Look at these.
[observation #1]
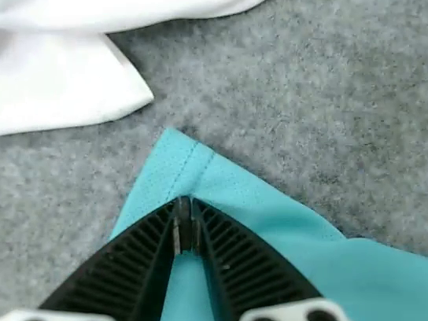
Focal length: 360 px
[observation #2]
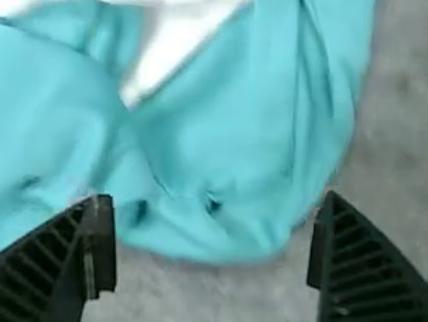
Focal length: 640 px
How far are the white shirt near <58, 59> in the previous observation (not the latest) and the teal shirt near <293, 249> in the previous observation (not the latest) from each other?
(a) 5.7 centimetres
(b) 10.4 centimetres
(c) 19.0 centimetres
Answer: (b) 10.4 centimetres
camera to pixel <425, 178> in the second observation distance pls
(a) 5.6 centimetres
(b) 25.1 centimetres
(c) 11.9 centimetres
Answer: (b) 25.1 centimetres
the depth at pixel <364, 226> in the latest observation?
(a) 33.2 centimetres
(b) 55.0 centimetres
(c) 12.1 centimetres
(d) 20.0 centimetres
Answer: (c) 12.1 centimetres
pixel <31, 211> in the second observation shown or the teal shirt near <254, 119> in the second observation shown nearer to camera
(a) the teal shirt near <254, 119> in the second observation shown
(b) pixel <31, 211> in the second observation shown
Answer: (b) pixel <31, 211> in the second observation shown
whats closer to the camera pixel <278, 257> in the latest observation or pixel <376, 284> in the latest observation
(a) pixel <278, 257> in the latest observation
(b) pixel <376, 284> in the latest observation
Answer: (b) pixel <376, 284> in the latest observation
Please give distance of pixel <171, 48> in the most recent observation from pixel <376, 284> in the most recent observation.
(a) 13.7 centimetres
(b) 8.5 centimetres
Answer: (a) 13.7 centimetres
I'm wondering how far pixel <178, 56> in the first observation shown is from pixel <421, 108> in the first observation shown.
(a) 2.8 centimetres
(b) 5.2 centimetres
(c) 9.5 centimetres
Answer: (c) 9.5 centimetres
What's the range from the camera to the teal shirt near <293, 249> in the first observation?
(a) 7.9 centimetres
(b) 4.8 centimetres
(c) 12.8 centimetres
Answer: (c) 12.8 centimetres
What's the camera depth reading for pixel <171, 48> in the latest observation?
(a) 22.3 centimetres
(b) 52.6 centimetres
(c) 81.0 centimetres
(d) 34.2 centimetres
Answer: (a) 22.3 centimetres
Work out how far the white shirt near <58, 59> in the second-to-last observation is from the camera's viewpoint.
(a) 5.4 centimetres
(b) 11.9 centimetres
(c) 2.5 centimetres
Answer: (b) 11.9 centimetres
